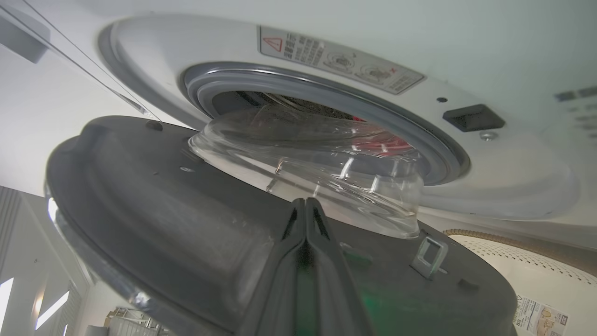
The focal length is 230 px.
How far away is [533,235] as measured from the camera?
344 millimetres

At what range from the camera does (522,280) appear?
433 millimetres

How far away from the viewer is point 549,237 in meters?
0.313

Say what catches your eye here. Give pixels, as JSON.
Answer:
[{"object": "glass bowl", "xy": [317, 177]}]
